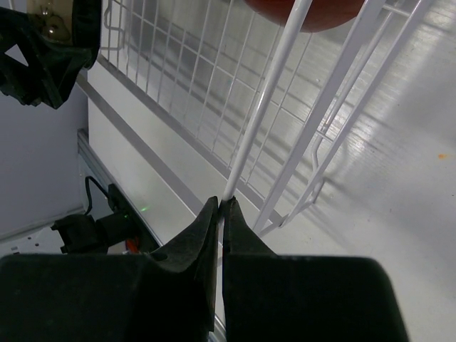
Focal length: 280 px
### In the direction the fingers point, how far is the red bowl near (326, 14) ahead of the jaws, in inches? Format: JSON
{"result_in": 3.5}

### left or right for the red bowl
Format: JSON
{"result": "right"}

